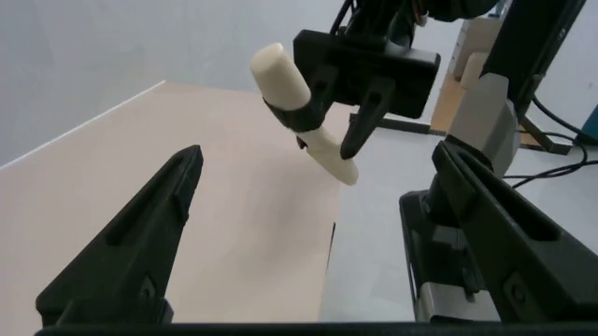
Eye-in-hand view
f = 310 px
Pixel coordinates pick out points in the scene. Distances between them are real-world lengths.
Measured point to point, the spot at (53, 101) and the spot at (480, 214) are 811 millimeters apart.
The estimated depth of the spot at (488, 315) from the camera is 374 millimeters.
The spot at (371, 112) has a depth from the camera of 253 millimeters.
